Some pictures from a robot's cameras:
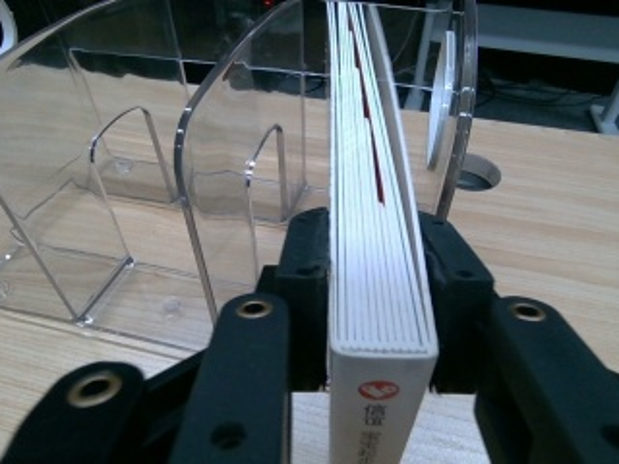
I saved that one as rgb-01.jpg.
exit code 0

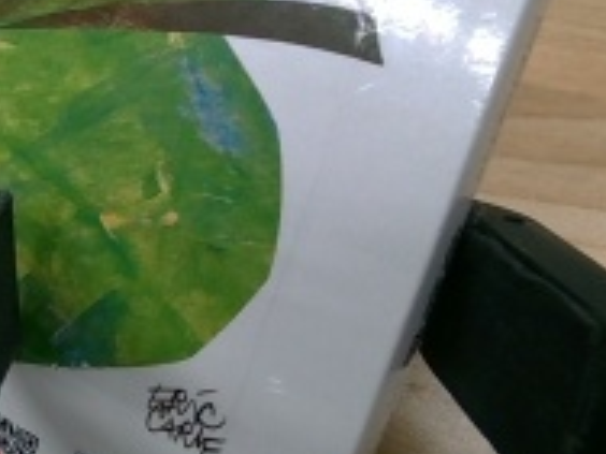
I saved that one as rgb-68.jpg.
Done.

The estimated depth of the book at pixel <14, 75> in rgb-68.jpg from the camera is 9 centimetres.
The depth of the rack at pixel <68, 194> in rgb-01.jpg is 20 centimetres.
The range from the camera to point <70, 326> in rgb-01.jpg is 22 centimetres.
